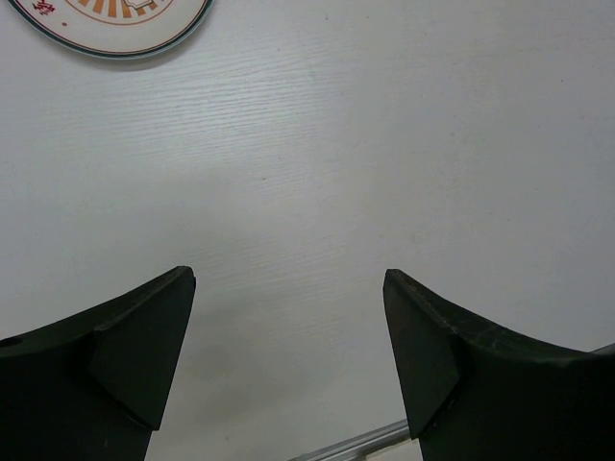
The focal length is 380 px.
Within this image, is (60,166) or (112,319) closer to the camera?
(112,319)

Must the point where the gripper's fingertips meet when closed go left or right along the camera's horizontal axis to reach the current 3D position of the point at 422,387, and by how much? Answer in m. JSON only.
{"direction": "right", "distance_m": 0.038}

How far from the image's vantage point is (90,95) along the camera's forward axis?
32.2 cm

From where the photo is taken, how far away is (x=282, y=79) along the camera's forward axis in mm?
360

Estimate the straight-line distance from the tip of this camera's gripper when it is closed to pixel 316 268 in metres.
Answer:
0.236

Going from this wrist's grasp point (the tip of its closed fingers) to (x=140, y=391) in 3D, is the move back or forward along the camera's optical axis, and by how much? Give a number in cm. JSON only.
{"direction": "back", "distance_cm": 4.6}

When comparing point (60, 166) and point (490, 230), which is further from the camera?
point (490, 230)

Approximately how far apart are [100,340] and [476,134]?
43.1 cm

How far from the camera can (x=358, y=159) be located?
0.385 m

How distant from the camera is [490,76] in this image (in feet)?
1.360

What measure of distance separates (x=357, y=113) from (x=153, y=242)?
0.771ft

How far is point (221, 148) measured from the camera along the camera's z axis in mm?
352

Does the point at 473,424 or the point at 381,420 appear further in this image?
the point at 381,420

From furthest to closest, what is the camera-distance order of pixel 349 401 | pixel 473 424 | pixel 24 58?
1. pixel 349 401
2. pixel 24 58
3. pixel 473 424

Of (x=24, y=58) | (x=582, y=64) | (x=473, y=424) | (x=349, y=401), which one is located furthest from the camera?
(x=582, y=64)

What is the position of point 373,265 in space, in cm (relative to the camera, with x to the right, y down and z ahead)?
(7.7, 3.3, 39.9)

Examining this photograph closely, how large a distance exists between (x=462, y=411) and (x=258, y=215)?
30.2 centimetres

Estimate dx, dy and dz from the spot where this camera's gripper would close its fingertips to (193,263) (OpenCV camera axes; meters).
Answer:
(-0.095, 0.011, 0.205)

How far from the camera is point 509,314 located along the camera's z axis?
447mm

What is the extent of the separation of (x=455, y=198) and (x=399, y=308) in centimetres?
32.9

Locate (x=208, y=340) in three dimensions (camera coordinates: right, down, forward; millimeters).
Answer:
(-89, 103, 364)

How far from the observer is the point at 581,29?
43.9 centimetres

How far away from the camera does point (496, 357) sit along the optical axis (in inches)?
2.49

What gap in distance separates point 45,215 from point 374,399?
37.1cm

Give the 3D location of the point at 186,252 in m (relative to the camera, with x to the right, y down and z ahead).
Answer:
(-0.106, 0.017, 0.352)

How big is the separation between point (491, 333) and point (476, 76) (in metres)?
0.411

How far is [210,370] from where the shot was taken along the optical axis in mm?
367
